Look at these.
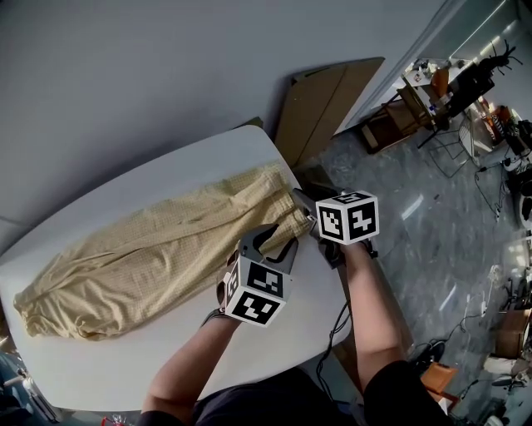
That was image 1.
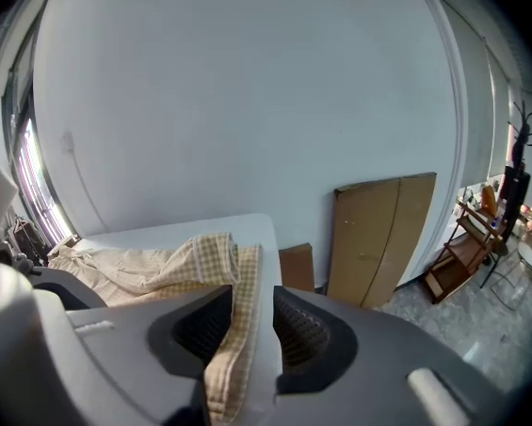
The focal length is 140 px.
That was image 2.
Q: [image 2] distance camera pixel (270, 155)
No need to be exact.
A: 398 mm
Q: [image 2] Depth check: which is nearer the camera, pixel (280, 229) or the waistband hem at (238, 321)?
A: the waistband hem at (238, 321)
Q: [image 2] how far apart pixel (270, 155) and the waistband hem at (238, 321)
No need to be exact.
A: 396 mm
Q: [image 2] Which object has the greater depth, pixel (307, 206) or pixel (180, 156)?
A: pixel (307, 206)
